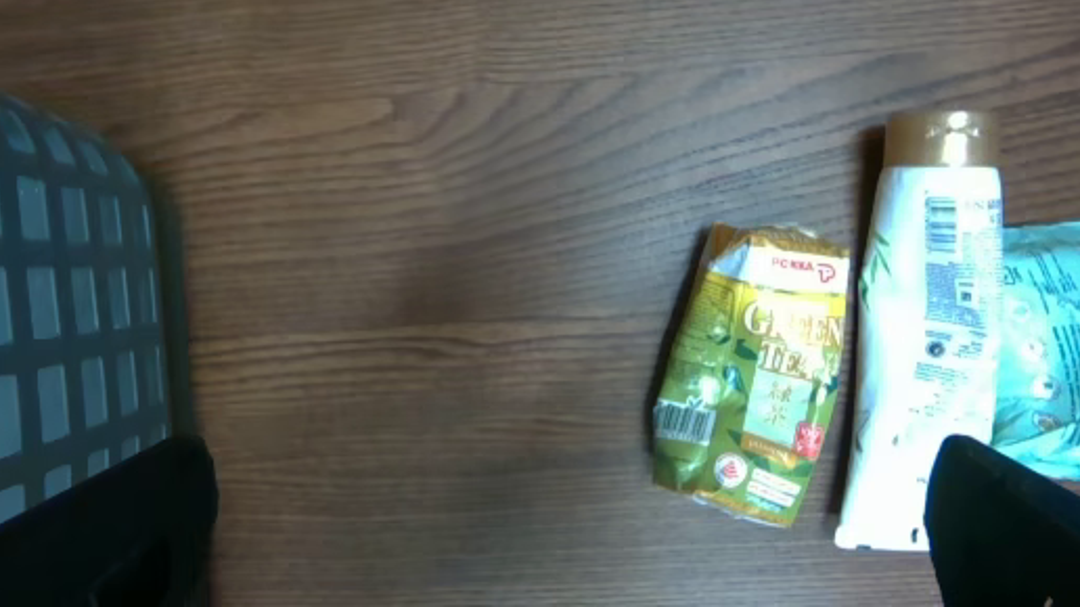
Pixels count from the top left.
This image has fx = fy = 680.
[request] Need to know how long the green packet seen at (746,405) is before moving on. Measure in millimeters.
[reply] 130 mm end to end.
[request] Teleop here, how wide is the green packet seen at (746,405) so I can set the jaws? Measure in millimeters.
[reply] About 73 mm, judging by the image.
